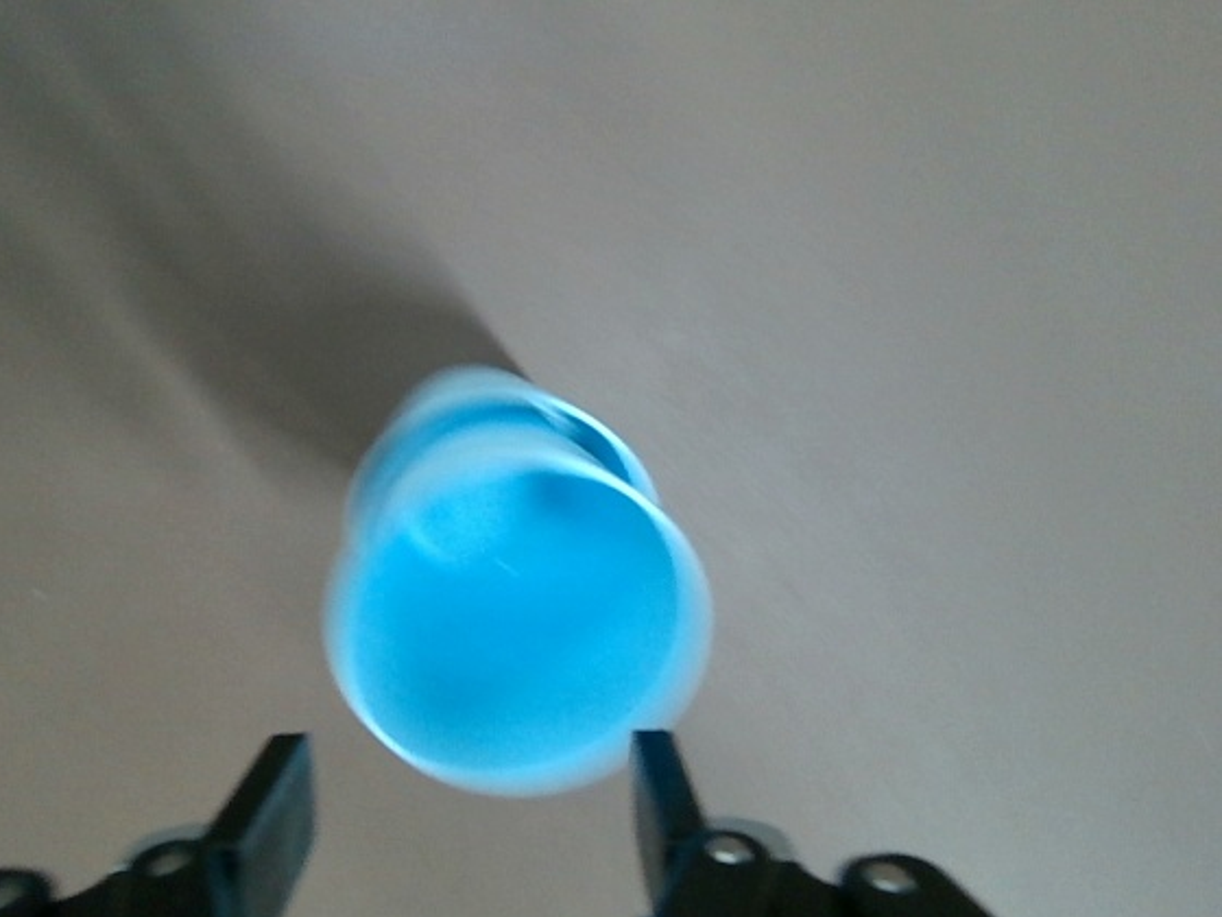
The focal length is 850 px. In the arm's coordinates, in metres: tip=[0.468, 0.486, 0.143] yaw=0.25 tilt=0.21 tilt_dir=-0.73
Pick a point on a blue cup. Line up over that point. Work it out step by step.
Blue cup: at (516, 610)
Where the gripper would land: (449, 534)
Offset right in the picture ≈ 0.020 m
Offset up in the picture ≈ -0.020 m
Picture right, in the arm's axes = (cos(yaw), sin(yaw)) = (cos(0.25), sin(0.25)) = (0.969, 0.247)
Picture up, in the arm's axes = (-sin(yaw), cos(yaw)) = (-0.247, 0.969)
Move = offset right × picture right + offset up × picture up = 0.020 × (0.969, 0.247) + (-0.020) × (-0.247, 0.969) = (0.024, -0.014) m
Goal = tip + move = (0.468, 0.486) + (0.024, -0.014) = (0.492, 0.472) m
Length of the move = √(0.024² + (-0.014)²) = 0.028 m
Lined up already (within 0.02 m)? 0.028 ≥ 0.02, so no
